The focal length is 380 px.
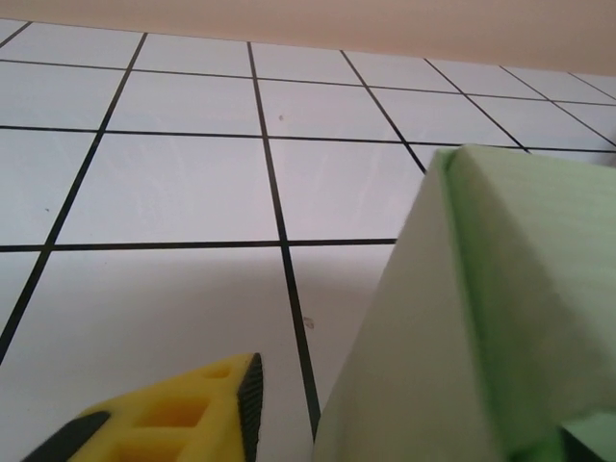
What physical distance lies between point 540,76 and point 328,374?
0.474 meters

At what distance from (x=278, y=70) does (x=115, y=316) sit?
272 mm

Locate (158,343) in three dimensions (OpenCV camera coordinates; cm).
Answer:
(-5.2, 3.9, 13.3)

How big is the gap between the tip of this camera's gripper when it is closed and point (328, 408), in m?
0.030

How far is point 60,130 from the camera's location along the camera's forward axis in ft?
0.733

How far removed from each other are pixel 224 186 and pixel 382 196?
8.8 centimetres

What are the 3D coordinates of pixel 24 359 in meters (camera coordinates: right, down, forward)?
(-0.091, 0.041, 0.122)

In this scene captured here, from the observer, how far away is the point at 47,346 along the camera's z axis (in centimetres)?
12.6

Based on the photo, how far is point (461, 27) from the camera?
0.452 metres

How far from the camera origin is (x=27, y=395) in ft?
0.375

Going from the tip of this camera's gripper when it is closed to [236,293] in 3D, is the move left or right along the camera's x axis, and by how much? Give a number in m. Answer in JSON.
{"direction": "left", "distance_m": 0.030}

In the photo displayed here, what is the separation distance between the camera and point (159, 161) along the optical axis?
0.702 ft

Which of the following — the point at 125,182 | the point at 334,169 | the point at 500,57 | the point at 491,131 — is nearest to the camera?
the point at 125,182

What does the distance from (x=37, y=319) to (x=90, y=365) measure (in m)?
0.029

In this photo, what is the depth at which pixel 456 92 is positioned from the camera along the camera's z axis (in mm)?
363

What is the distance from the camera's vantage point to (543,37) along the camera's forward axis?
477 millimetres

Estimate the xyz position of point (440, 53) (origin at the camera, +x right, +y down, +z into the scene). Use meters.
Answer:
(0.165, -0.221, 0.465)

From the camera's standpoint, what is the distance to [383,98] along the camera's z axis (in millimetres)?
326

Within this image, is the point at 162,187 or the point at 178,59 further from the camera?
the point at 178,59

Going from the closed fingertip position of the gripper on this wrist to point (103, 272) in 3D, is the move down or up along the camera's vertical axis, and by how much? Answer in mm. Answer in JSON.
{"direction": "up", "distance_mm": 18}

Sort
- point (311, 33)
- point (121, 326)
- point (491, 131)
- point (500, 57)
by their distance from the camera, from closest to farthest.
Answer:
point (121, 326) → point (491, 131) → point (311, 33) → point (500, 57)

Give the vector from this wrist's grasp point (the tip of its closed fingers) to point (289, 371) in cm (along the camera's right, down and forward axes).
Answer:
(-0.7, 1.4, 3.8)

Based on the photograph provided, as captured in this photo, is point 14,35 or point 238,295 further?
point 14,35

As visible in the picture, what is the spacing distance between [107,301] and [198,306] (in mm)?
34

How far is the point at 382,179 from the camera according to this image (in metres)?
0.232

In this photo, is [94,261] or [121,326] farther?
[94,261]

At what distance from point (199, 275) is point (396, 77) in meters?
0.305
